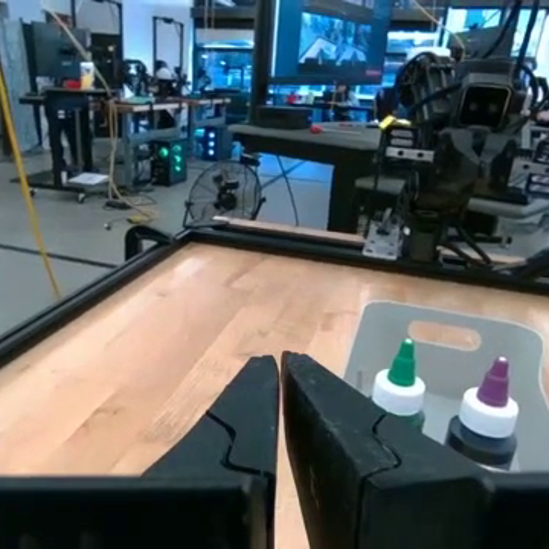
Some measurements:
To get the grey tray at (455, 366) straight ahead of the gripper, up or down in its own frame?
The gripper should go down.

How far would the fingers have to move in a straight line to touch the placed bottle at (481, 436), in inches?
About 8.4 inches.

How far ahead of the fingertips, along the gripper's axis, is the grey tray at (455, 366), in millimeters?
280 millimeters ahead.

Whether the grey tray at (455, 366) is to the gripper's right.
yes

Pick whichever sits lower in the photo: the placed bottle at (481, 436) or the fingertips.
The placed bottle at (481, 436) is lower in the photo.

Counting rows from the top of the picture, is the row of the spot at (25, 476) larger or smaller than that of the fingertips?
The row number is larger for the spot at (25, 476).

